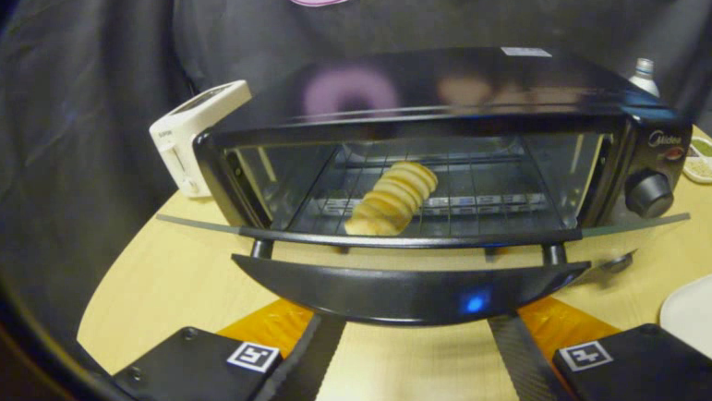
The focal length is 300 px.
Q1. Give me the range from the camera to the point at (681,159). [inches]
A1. About 4.2 inches.

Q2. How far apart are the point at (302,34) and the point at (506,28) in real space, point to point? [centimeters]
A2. About 46.9 centimeters.

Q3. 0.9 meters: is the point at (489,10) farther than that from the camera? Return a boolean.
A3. False

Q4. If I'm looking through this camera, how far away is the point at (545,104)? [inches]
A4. About 5.3 inches.

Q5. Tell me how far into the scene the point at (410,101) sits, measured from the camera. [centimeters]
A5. About 17.0 centimeters.

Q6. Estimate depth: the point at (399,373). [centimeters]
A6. About 21.9 centimeters.

